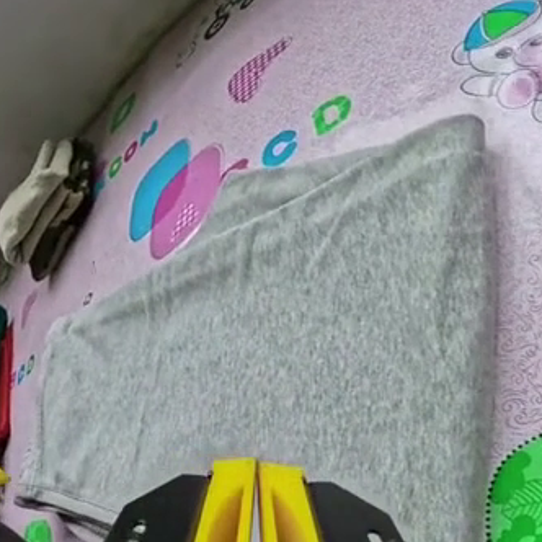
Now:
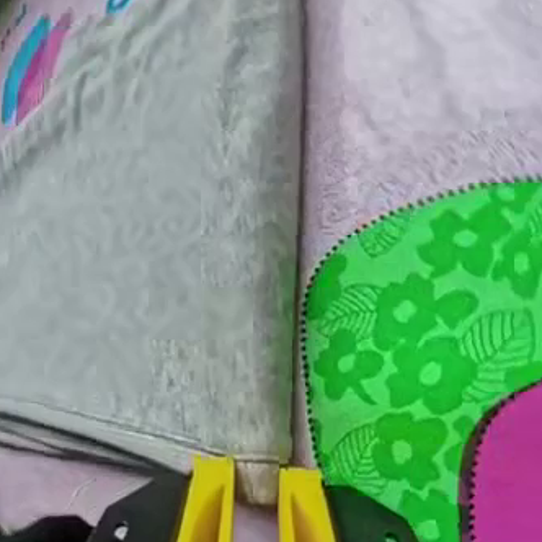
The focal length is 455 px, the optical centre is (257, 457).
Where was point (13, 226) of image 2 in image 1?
[161, 354]
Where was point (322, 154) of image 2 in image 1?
[511, 363]
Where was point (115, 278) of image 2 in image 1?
[297, 435]
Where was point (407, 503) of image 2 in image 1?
out of view
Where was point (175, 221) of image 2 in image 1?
[371, 398]
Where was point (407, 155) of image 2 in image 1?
out of view
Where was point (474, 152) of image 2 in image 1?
out of view
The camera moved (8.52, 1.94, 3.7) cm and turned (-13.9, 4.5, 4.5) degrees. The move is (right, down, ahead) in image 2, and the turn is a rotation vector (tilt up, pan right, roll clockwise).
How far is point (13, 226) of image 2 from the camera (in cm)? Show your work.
Match in image 1: (161, 354)
Lens distortion: too large to triangulate
Estimated depth ≈ 35.2 cm
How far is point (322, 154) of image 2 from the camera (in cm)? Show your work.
Match in image 1: (511, 363)
Lens distortion: too large to triangulate
Estimated depth ≈ 17.4 cm
